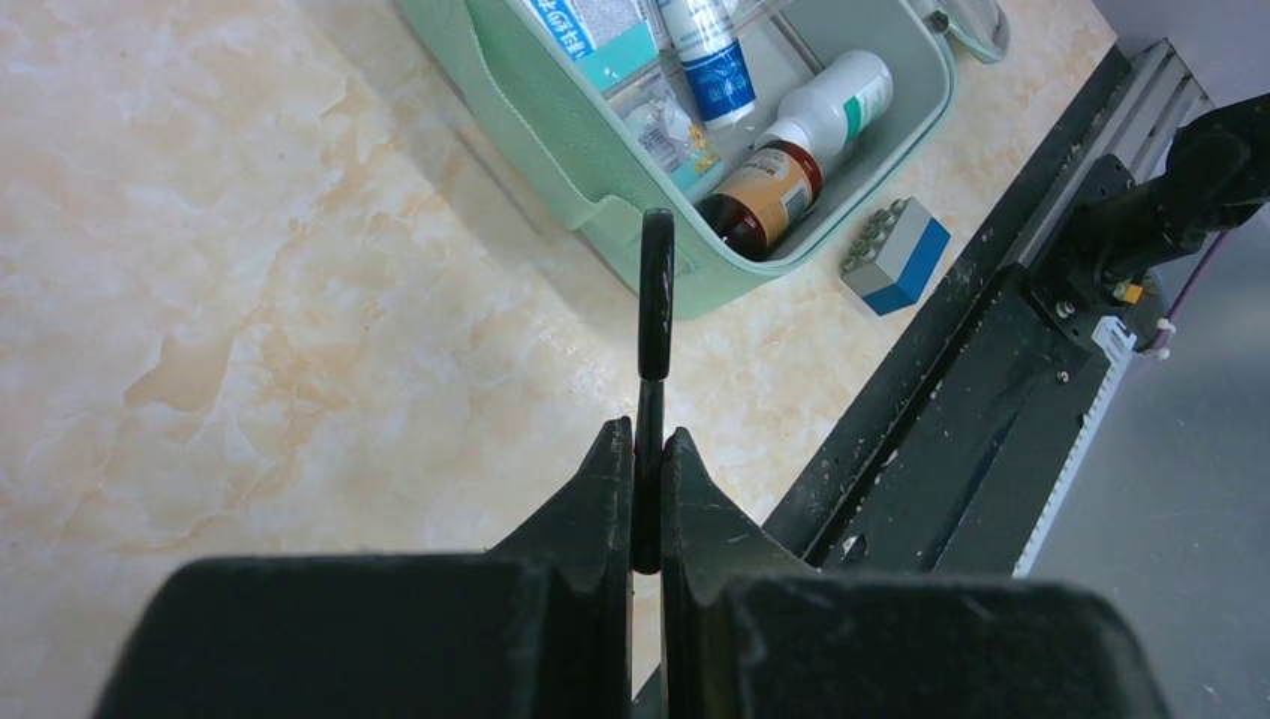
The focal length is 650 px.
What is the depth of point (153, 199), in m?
0.271
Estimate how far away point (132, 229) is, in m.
0.266
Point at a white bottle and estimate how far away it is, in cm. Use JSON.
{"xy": [831, 108], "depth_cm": 37.2}
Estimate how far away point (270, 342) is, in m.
0.278
